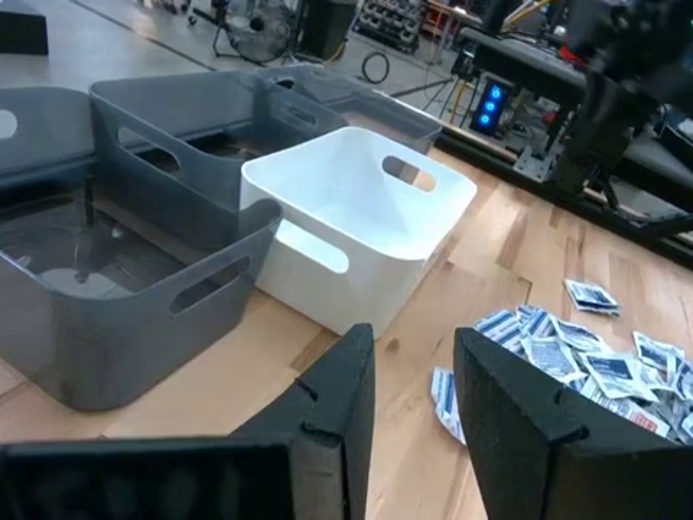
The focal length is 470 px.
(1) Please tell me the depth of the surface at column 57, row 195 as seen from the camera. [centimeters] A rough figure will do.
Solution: 40 centimeters
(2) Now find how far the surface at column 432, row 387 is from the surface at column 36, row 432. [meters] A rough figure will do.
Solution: 0.23 meters
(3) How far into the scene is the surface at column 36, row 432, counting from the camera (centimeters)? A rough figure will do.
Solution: 24 centimeters
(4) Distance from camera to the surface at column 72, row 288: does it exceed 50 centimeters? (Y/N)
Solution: N
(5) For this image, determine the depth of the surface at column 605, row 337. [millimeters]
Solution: 465 millimeters
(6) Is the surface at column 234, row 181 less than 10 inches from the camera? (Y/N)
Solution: N
